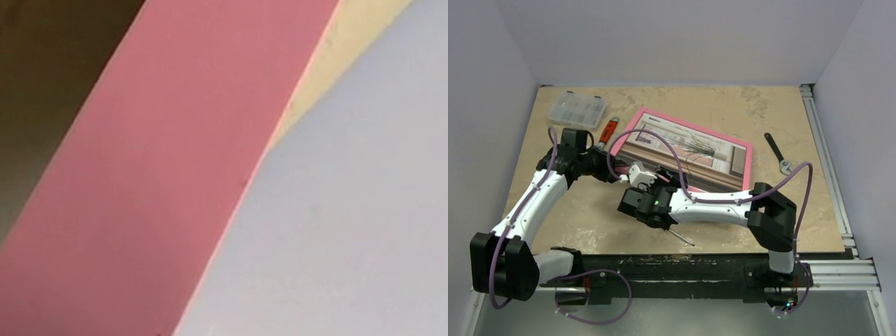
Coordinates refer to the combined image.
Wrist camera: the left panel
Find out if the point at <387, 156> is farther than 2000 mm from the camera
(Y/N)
N.
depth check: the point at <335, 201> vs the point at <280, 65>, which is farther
point at <335, 201>
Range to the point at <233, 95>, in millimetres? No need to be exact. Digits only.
96
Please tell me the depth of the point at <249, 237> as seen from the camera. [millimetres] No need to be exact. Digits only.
881
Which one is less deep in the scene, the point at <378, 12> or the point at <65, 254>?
point at <65, 254>
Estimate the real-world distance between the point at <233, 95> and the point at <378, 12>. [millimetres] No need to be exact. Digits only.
717
